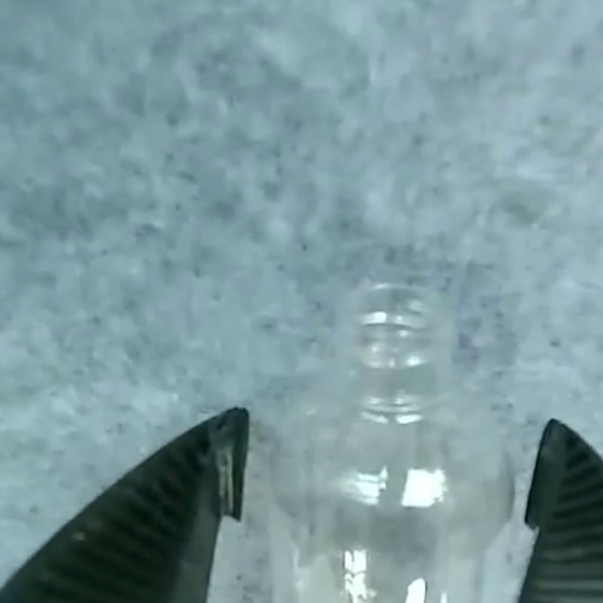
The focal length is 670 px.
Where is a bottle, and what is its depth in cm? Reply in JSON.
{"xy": [390, 505], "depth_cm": 13.0}
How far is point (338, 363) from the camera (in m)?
0.127
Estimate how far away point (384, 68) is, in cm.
10.4
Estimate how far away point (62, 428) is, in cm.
13.6
